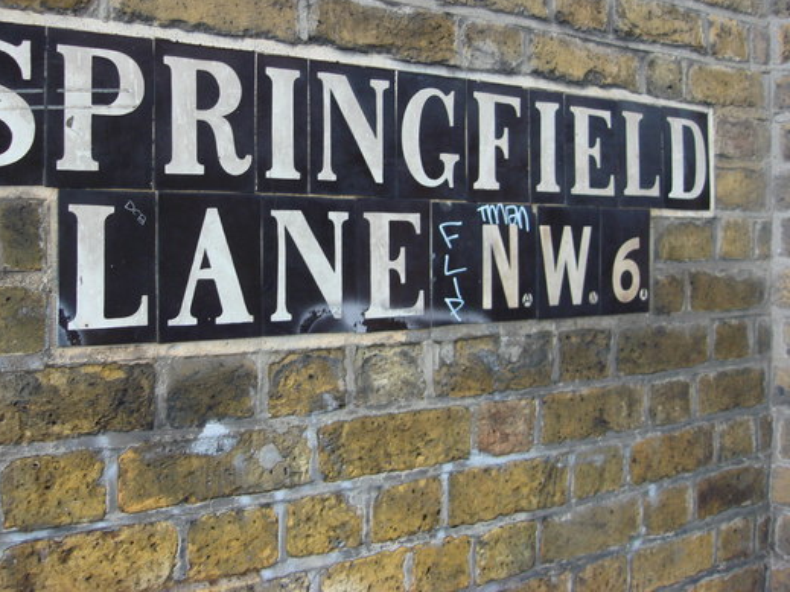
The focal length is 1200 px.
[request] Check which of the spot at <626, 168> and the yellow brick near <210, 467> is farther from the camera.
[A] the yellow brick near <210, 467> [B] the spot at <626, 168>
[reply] [B] the spot at <626, 168>
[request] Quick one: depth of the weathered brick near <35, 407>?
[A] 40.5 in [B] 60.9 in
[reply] [A] 40.5 in
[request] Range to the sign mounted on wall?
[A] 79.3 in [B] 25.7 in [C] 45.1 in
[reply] [C] 45.1 in
